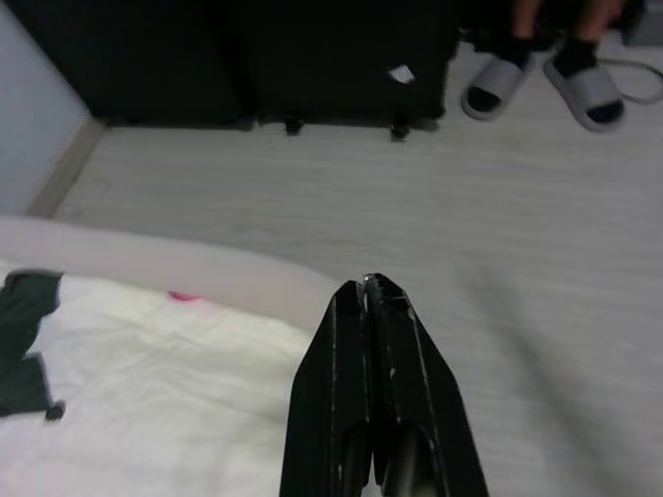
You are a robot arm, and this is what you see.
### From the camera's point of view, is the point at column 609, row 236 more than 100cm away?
no

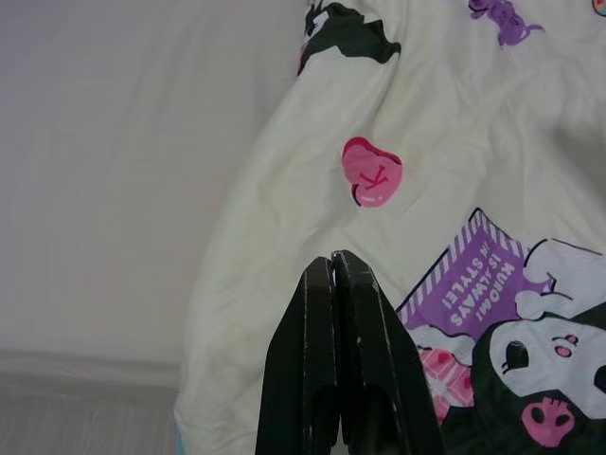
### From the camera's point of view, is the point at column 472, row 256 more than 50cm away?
no

